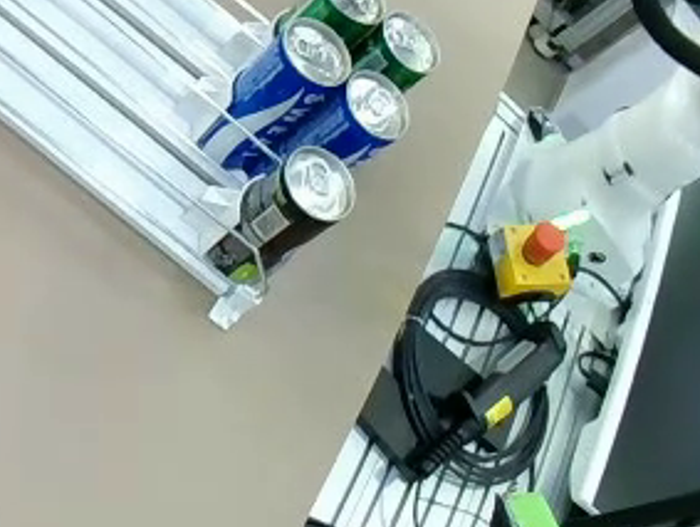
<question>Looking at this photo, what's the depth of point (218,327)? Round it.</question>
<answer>The camera is 62 cm from point (218,327).</answer>
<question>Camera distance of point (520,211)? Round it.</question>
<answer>The depth is 108 cm.</answer>
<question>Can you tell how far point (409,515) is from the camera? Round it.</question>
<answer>Approximately 85 cm.</answer>
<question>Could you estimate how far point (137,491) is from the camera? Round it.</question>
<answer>Point (137,491) sits about 55 cm away.</answer>
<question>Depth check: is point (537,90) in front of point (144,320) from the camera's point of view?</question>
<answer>no</answer>
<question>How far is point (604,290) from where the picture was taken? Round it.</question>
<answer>109 cm, roughly.</answer>
